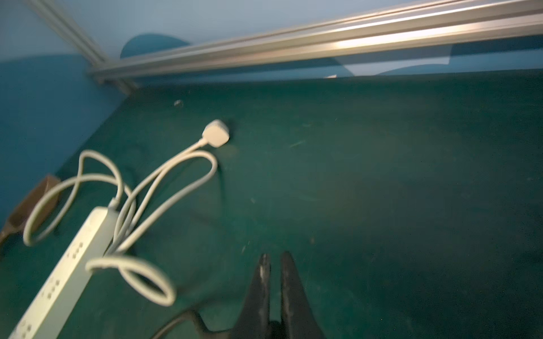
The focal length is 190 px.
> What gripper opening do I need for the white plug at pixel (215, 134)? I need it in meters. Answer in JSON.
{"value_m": 0.040}
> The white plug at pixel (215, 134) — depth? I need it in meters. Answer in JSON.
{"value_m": 0.300}
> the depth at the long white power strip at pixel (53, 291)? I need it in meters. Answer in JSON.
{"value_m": 0.234}
